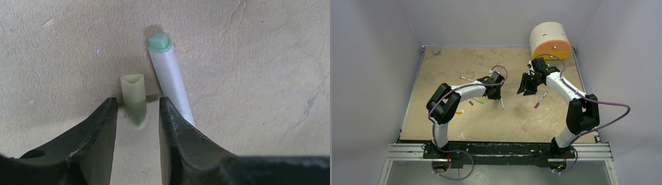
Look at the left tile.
The gap between the jaw tips and the pale green pen cap seen at (134, 102) is about 0.003 metres.
